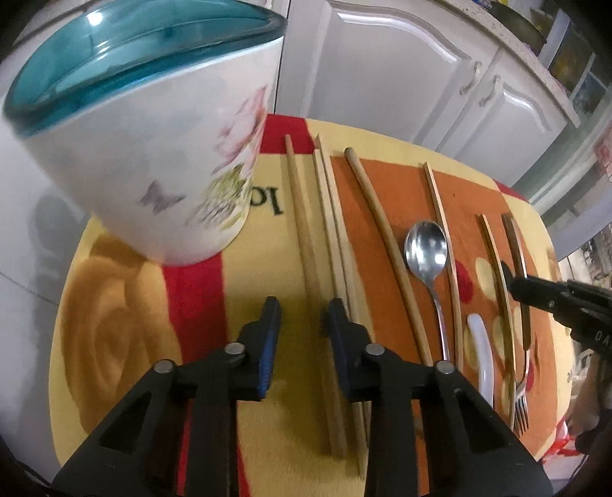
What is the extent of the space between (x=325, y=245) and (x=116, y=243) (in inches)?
5.73

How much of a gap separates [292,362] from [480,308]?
15.2cm

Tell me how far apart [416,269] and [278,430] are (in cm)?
12.9

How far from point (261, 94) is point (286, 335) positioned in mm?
112

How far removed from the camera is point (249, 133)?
0.076 m

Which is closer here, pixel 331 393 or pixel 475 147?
pixel 331 393

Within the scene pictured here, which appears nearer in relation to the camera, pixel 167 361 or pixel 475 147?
pixel 167 361

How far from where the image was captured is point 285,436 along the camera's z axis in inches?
3.70

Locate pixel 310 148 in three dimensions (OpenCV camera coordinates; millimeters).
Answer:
(6, -88, 191)

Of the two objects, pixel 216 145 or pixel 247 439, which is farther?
pixel 247 439

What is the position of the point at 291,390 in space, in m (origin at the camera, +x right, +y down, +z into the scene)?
(-0.006, 0.073, 0.107)

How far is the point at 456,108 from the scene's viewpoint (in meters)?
0.406

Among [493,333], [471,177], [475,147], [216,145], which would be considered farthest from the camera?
[475,147]

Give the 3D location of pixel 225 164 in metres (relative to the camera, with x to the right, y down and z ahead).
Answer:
(-0.027, -0.030, 0.077)

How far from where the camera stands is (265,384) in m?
0.069

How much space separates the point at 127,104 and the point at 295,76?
1.571ft

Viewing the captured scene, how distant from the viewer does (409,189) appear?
0.616 ft

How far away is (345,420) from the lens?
0.334 ft

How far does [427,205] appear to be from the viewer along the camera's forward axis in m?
0.184

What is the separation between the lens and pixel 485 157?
1.717ft

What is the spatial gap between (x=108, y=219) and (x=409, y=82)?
0.556 metres

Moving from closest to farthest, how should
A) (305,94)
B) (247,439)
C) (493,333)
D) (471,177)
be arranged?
(247,439), (493,333), (471,177), (305,94)

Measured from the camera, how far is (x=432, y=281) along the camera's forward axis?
14.8cm
